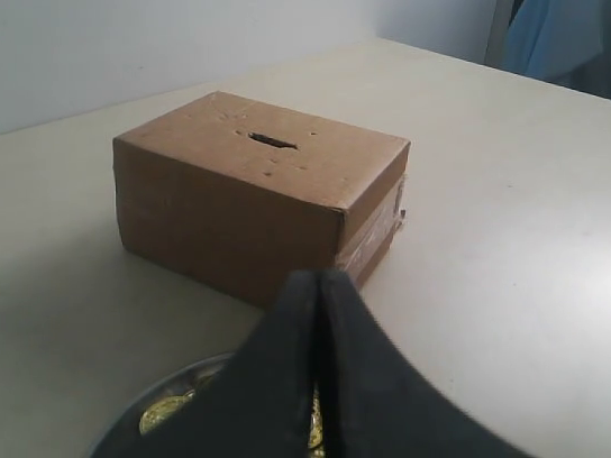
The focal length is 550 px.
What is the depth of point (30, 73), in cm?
63.4
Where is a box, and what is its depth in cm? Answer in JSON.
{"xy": [242, 193], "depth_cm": 37.3}
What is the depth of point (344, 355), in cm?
8.2
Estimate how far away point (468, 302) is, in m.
0.433
